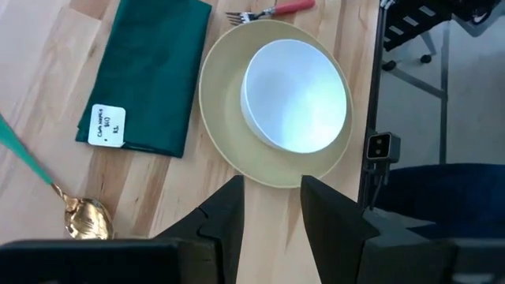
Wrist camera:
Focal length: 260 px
Swinging the camera right or left would put the napkin located at (150, 66) farther from the centre of view. Which is it?
Answer:
right
Which way should the camera pan to bring the napkin located at (150, 66) to the middle of the frame: left or right?
Answer:
left
